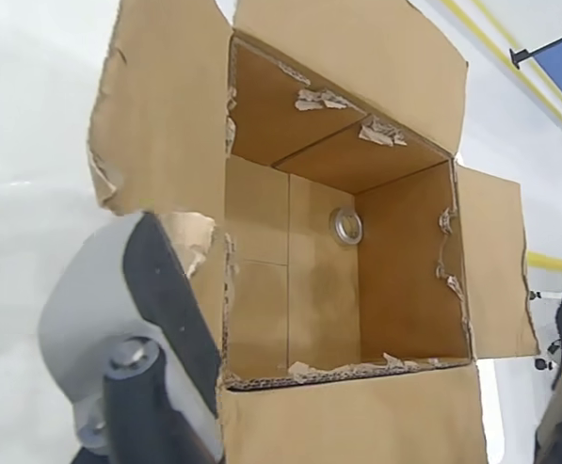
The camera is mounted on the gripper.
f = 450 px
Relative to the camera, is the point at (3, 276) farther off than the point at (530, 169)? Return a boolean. False
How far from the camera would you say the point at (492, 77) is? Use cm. I'd say 288.0 cm.
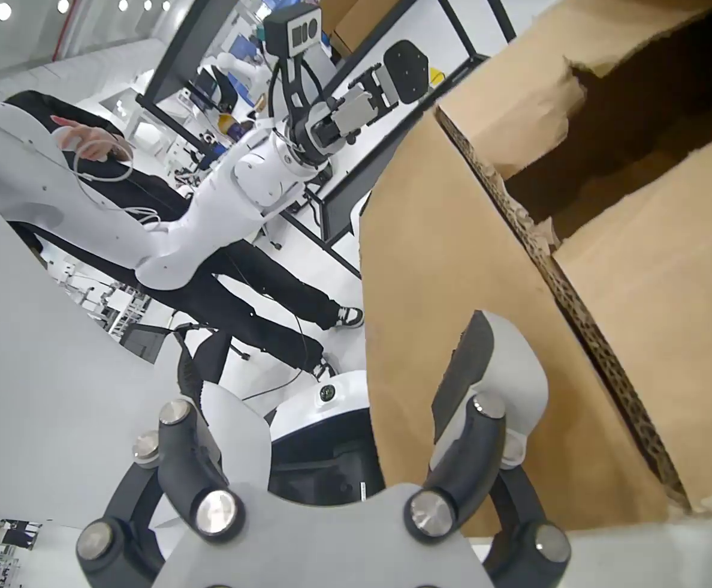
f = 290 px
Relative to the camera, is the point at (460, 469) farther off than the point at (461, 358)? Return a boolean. False
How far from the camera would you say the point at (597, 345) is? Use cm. I'd say 10.1 cm.
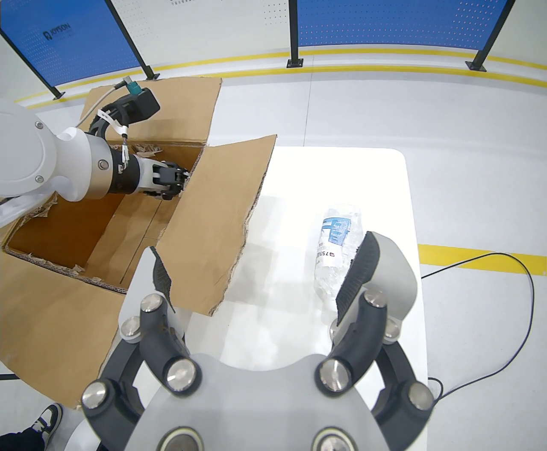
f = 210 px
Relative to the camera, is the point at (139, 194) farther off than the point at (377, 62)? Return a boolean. False
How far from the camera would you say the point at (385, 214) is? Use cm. I'd say 40.1 cm.
